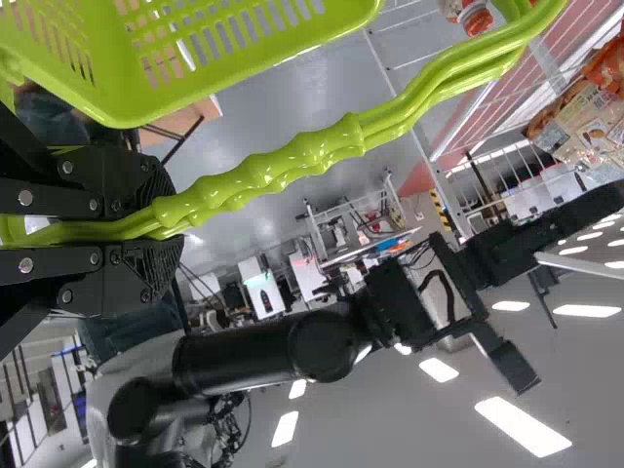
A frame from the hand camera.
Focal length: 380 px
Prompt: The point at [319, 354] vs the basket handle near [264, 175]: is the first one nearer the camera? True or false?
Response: False

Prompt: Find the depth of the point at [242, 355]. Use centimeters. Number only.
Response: 41.2

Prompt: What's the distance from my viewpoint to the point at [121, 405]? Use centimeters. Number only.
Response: 44.4

